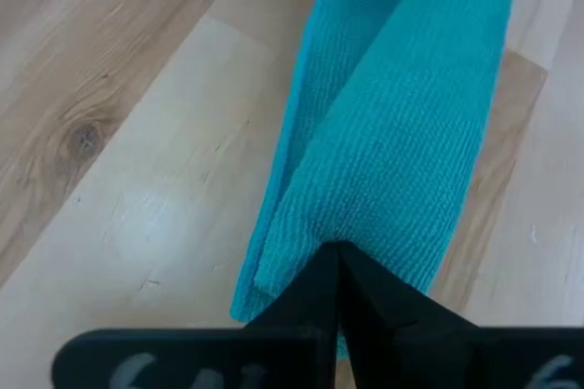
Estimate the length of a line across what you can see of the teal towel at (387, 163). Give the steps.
True span ≈ 6.2 cm
Edge pixels: (280, 135), (467, 184)
Span in the image = √((467 - 280)² + (184 - 135)²) = 193 px
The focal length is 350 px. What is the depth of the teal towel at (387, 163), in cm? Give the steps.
Depth = focal length × true span / span in the image = 350 × 6.2 / 193 = 11.2 cm
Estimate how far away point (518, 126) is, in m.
0.133
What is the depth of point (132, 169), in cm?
11.1
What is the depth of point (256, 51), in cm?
12.4
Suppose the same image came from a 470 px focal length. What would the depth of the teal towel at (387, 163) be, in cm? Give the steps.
Depth = focal length × true span / span in the image = 470 × 6.2 / 193 = 15.1 cm
